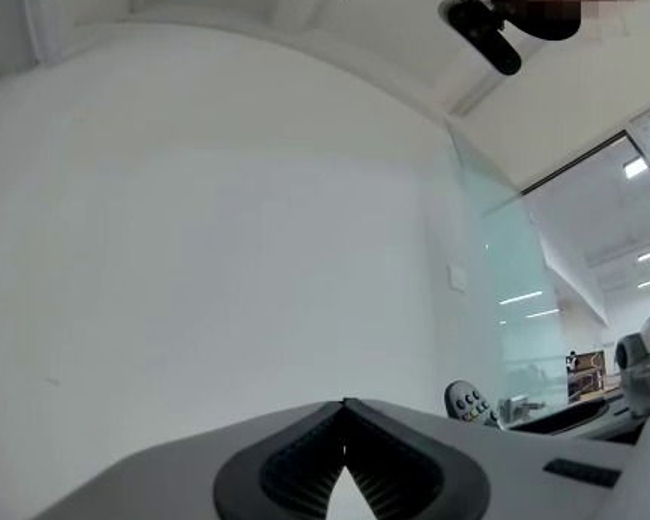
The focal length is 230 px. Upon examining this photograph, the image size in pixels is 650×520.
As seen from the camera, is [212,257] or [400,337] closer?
[212,257]

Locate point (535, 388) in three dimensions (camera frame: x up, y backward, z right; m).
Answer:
(-0.522, -0.642, 0.899)

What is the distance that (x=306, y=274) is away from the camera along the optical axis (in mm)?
512

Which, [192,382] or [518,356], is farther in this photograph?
[518,356]

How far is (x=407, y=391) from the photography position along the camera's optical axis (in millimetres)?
484

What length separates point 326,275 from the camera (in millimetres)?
529

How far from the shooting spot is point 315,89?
84.1 cm

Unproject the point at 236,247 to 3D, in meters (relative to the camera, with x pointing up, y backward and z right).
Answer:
(0.030, -0.475, -0.189)

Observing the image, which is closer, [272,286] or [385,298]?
[272,286]

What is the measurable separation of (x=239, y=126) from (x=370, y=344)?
2.285 feet

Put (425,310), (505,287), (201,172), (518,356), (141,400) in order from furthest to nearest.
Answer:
(505,287) → (518,356) → (425,310) → (201,172) → (141,400)

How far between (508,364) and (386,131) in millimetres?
1058

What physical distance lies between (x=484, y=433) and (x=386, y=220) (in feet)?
2.203

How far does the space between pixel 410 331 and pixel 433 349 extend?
0.318 ft

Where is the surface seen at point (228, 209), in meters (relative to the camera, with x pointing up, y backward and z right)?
(0.117, -0.502, -0.218)

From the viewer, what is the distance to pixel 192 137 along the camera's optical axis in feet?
1.774

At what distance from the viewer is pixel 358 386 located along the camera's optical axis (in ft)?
1.467

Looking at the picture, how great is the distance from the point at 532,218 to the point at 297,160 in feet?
5.175

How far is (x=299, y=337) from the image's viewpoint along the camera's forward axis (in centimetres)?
44.8

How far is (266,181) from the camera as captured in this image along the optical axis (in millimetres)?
571

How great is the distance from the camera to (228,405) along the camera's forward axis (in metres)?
0.347

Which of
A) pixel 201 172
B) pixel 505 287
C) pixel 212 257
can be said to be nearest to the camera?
pixel 212 257

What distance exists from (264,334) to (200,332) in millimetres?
123
